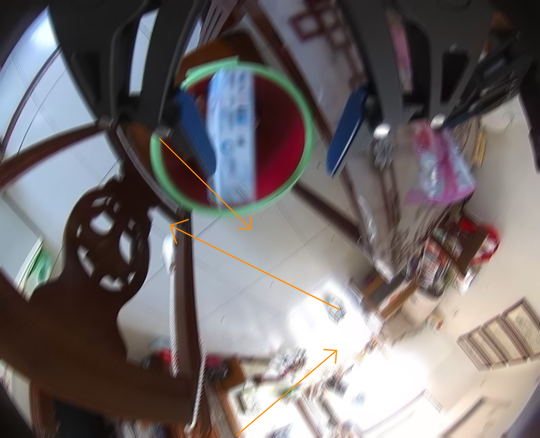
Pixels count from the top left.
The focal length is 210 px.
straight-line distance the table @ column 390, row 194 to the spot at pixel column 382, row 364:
506 cm.
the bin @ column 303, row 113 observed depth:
28 cm.
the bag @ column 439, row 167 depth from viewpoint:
13 cm.
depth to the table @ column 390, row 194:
37 cm.
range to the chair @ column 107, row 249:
23 cm.
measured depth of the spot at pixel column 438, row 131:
13 cm.
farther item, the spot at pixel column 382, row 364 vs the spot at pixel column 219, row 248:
The spot at pixel column 382, row 364.
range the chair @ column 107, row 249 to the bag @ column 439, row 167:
40 cm.
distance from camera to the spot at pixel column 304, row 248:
149 cm.
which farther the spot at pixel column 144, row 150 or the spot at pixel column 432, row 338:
The spot at pixel column 432, row 338.
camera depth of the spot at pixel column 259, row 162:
41 cm.
